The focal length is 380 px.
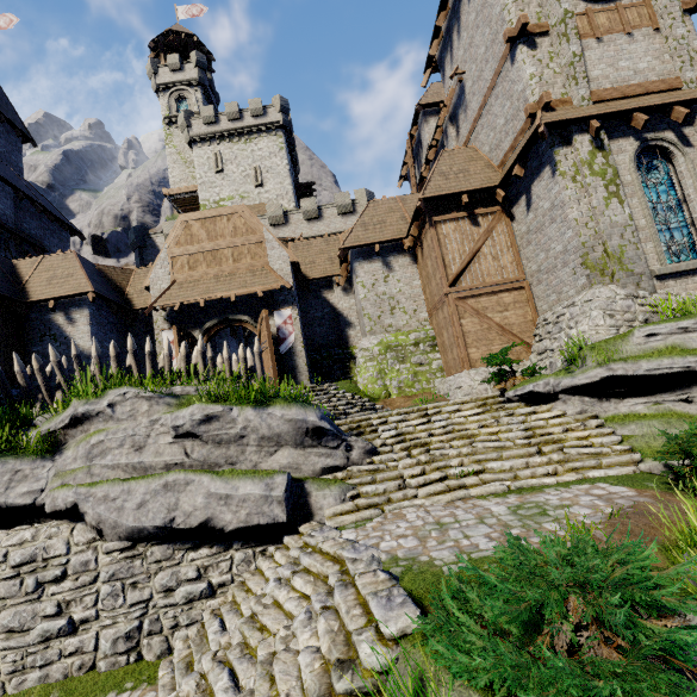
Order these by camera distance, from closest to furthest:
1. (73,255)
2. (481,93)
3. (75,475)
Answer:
(75,475)
(481,93)
(73,255)

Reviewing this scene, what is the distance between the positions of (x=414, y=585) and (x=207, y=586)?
5172mm

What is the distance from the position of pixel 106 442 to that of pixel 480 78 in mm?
18029

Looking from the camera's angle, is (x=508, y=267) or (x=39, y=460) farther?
(x=508, y=267)

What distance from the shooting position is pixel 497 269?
14.3m

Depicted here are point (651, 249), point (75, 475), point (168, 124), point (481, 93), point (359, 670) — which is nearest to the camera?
point (359, 670)

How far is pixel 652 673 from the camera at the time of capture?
7.49 feet

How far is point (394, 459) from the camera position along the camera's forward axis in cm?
962

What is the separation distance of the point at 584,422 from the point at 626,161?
8176mm

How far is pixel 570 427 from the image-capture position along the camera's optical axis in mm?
9565

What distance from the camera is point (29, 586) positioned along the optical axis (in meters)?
6.99

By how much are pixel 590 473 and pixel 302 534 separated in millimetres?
6149

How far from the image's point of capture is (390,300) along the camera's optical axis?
17.2 meters

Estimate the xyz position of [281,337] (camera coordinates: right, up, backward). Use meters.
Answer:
(-2.92, 0.44, -16.58)

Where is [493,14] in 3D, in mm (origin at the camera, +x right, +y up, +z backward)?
(5101, 11712, -13841)

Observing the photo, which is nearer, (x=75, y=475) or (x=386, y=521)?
(x=386, y=521)

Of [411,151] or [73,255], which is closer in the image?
[73,255]

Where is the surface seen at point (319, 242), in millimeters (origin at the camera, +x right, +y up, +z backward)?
(-1669, 6090, -22168)

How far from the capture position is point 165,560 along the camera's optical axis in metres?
7.57

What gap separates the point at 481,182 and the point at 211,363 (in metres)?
11.8

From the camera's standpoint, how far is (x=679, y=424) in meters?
8.69

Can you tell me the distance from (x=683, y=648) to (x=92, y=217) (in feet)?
326

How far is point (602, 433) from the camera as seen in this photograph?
9.11 m
